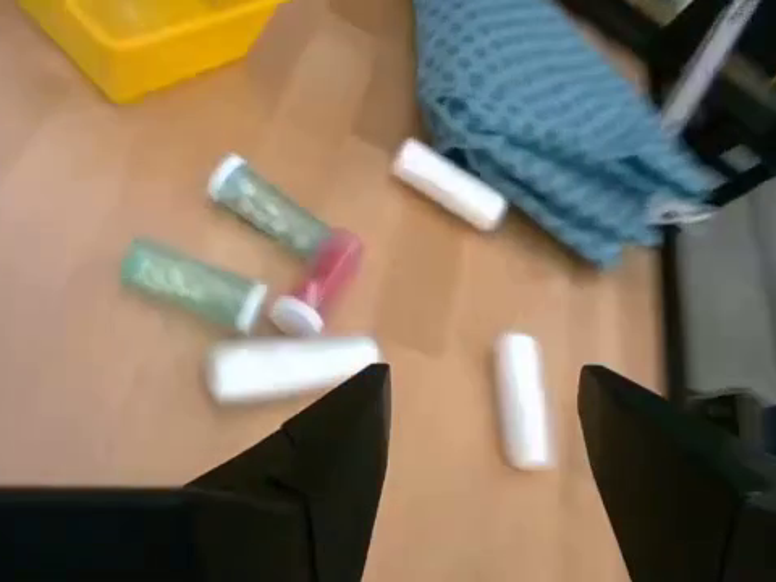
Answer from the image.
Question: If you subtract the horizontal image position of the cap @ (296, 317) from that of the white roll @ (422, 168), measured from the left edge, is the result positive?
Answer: yes

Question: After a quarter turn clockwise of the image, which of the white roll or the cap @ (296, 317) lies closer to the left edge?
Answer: the cap

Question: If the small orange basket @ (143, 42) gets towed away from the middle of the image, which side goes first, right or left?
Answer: left

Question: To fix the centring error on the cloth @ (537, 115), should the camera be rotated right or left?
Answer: right

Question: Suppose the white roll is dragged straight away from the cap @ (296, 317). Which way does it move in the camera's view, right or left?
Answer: right

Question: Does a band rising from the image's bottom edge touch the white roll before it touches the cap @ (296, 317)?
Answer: no

